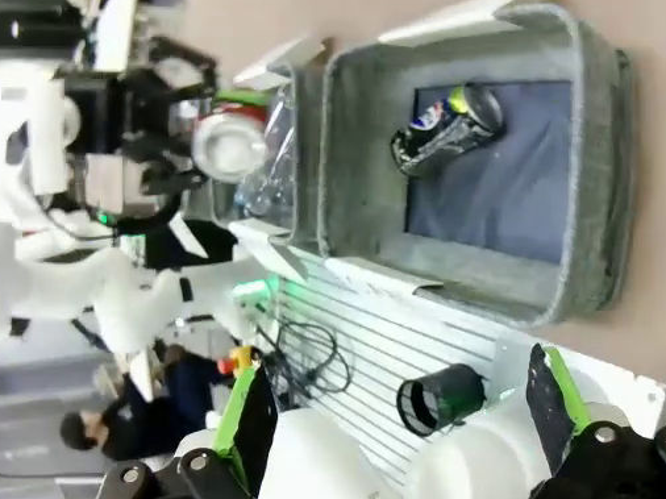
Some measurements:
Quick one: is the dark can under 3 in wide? Yes
